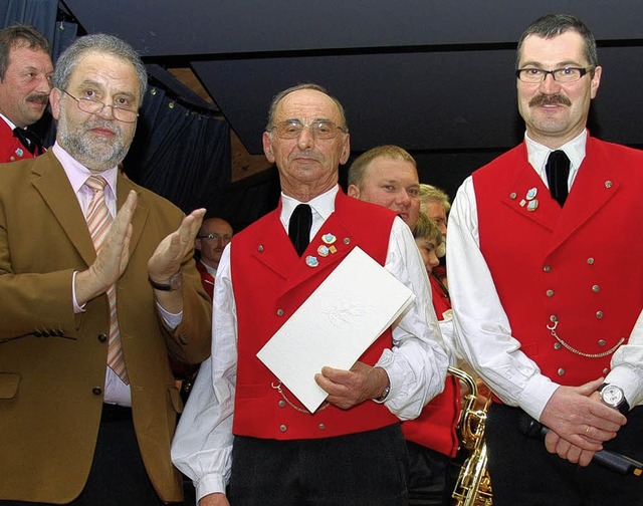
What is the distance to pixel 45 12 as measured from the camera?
15.2 feet

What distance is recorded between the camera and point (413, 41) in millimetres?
5578

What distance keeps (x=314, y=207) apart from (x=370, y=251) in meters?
0.24

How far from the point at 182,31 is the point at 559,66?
3.52m

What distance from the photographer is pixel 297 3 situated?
5176 millimetres

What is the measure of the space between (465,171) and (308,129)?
16.7 feet

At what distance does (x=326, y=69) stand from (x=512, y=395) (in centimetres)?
417

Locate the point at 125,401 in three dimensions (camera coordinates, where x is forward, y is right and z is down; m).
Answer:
(2.45, -0.54, 0.41)

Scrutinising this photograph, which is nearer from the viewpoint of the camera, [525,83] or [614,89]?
[525,83]

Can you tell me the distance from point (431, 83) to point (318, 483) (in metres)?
4.45

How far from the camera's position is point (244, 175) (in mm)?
7551

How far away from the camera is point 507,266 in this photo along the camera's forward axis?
2375 millimetres

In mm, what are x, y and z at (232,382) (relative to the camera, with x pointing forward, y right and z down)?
(2648, -264, 383)

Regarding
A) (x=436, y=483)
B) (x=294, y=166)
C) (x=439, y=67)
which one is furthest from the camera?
(x=439, y=67)

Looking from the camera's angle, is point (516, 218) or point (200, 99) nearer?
point (516, 218)

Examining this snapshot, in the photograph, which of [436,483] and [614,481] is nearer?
[614,481]

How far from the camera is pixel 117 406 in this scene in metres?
2.45

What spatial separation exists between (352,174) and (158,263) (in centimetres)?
172

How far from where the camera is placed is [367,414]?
94.7 inches

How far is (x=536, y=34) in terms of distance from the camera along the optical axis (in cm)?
245

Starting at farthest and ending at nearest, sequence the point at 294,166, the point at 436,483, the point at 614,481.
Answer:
the point at 436,483 > the point at 294,166 > the point at 614,481

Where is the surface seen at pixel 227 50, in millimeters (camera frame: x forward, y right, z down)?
(5648, -594, -1280)

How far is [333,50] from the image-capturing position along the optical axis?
5730 mm
